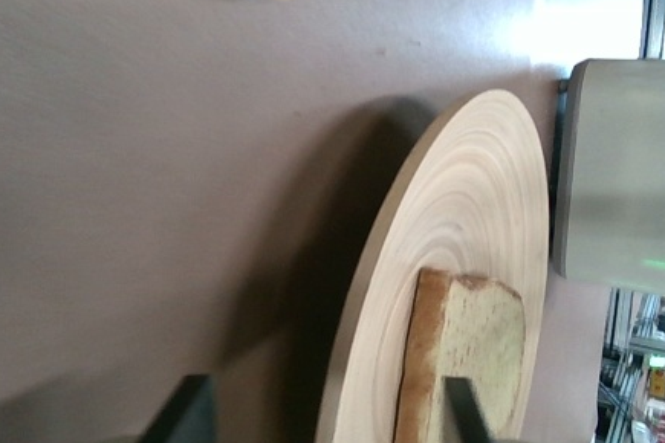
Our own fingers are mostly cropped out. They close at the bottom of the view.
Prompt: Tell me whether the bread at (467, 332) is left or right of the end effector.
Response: Right.

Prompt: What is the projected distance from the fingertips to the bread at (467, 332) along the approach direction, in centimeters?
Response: 11.8 cm.

